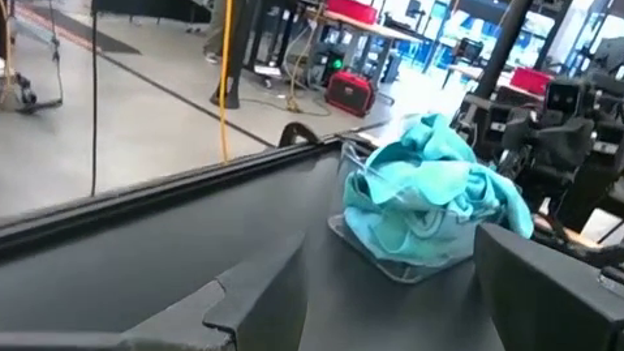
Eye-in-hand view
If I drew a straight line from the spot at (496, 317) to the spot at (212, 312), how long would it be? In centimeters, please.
6.3 centimeters
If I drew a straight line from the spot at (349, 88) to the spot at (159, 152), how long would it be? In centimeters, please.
271.7 centimeters
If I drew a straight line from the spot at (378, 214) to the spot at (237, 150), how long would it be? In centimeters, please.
257.9 centimeters
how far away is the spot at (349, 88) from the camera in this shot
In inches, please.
190.2 inches
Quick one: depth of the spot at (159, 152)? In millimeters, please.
2637 millimeters
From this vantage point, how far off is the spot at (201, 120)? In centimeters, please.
328.5 centimeters
